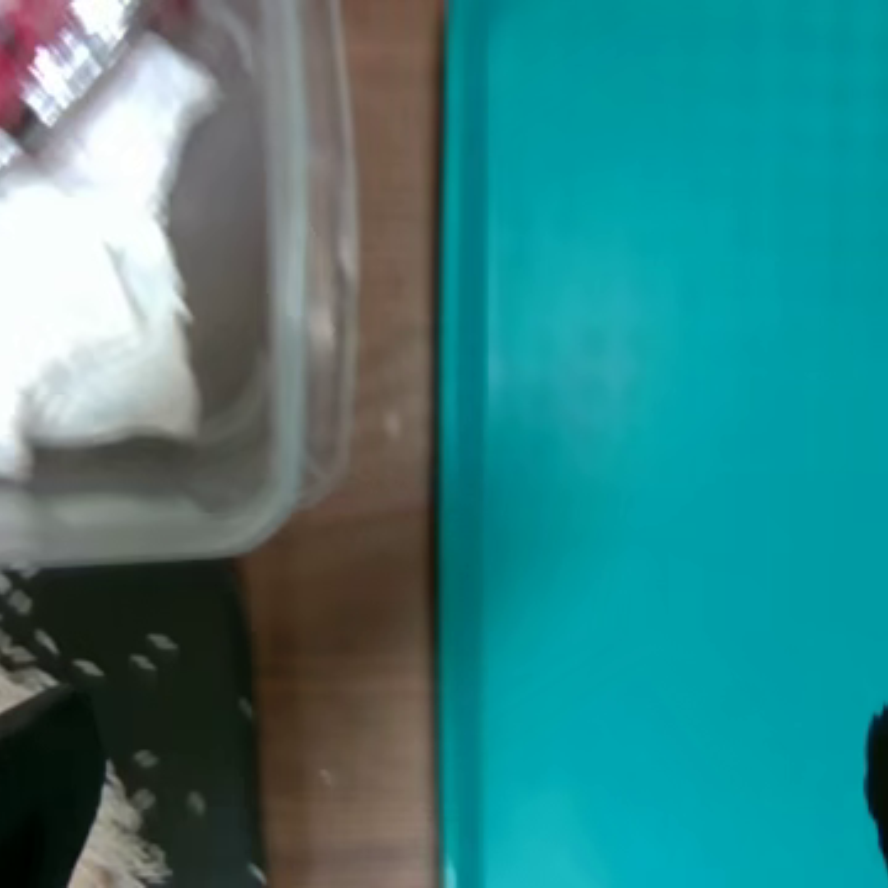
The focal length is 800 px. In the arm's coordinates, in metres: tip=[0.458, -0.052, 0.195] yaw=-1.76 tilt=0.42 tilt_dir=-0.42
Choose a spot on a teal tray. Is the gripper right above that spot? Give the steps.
Teal tray: at (859, 230)
Going straight down, the gripper lands at: (430, 515)
Error right in the image ≈ 0.155 m
Error up in the image ≈ 0.106 m
Image right, in the arm's axes = (cos(yaw), sin(yaw)) = (cos(-1.76), sin(-1.76)) = (-0.188, -0.982)
Image up, in the arm's axes = (-sin(yaw), cos(yaw)) = (0.982, -0.188)
Move = error right * image right + error up * image up = 0.155 * (-0.188, -0.982) + 0.106 * (0.982, -0.188) = (0.075, -0.172) m
New position = tip + move = (0.458, -0.052) + (0.075, -0.172) = (0.533, -0.224) m
Distance to move = sqrt(0.075^2 + (-0.172)^2) = 0.188 m
Lined up (within 0.02 m)? 0.188 >= 0.02, so no
